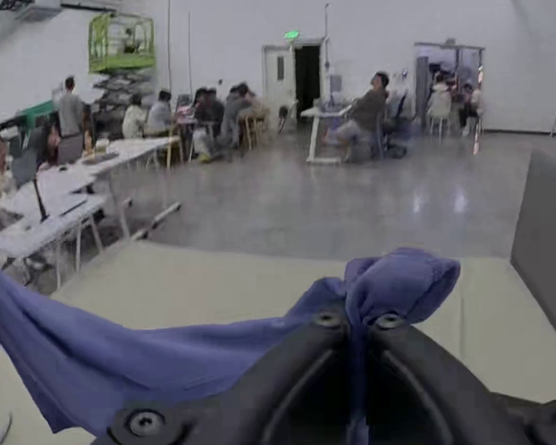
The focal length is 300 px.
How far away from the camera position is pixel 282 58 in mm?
6117

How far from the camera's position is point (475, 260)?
1.058m

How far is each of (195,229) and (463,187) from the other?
9.800 feet

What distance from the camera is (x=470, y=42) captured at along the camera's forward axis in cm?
470.7

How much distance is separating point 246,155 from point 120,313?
4427 millimetres

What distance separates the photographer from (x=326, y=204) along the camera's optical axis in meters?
3.004

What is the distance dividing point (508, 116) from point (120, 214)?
25.092ft

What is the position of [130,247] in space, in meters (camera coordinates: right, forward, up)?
(-0.800, 1.519, -0.155)

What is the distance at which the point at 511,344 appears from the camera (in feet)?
2.158

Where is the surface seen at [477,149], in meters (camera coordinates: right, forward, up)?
(3.666, 4.495, 1.292)

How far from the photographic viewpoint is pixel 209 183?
12.752 feet

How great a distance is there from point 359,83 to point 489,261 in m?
5.933

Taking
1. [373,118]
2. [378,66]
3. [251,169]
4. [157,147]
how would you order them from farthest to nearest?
[378,66]
[251,169]
[373,118]
[157,147]

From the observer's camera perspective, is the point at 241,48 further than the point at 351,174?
Yes

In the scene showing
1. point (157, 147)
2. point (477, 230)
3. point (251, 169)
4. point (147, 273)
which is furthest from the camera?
point (251, 169)

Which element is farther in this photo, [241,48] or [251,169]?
[241,48]

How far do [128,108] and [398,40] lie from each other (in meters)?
5.689

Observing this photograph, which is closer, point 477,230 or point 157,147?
point 477,230

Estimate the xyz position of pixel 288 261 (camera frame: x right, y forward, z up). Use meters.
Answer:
(0.043, 1.295, -0.168)

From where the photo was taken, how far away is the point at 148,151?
2478 millimetres

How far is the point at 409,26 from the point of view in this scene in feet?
16.316

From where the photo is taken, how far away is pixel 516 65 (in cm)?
454.9

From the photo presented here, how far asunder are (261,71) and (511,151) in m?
5.697
